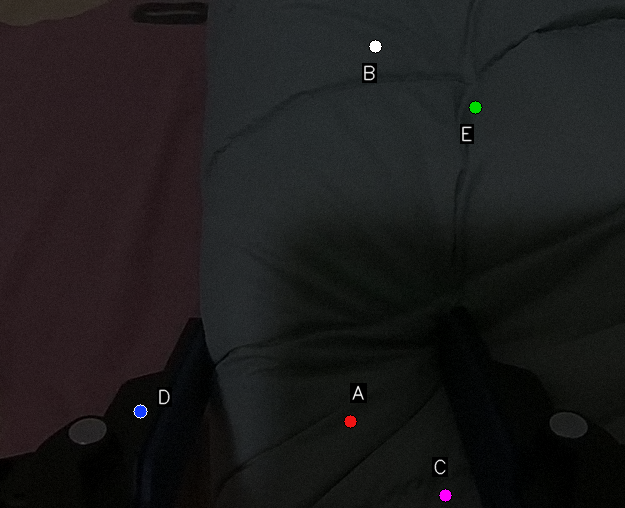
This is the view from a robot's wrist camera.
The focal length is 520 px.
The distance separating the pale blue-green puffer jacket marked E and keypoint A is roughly eighty-one millimetres.
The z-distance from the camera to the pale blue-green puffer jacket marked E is one hundred twenty-three millimetres.
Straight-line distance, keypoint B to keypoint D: one hundred one millimetres.
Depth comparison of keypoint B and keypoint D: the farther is keypoint B.
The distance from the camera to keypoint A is one hundred five millimetres.
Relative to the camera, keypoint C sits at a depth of ninety-six millimetres.
